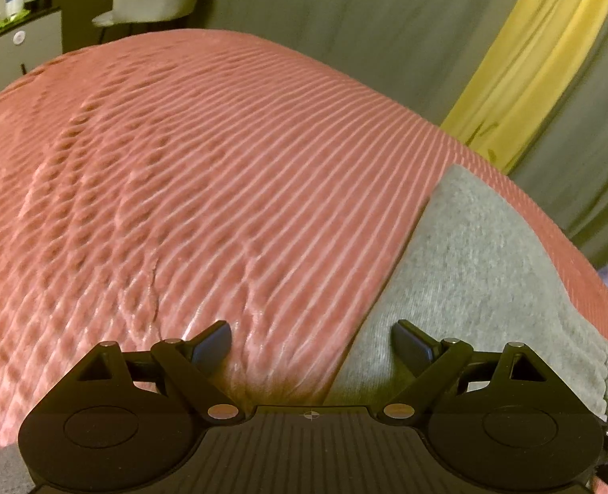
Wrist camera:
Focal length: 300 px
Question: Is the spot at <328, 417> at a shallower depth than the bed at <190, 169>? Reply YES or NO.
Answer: YES.

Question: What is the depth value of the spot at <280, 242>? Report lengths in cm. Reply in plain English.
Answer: The spot at <280, 242> is at a depth of 21.8 centimetres.

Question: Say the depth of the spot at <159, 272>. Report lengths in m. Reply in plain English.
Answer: Relative to the camera, the spot at <159, 272> sits at a depth of 0.175 metres.

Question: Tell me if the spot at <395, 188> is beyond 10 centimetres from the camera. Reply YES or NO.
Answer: YES.

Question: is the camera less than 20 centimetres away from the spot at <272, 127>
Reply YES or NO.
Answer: NO.

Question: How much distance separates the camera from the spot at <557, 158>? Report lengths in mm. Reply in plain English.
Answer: In camera coordinates, the spot at <557, 158> has a depth of 783 millimetres.

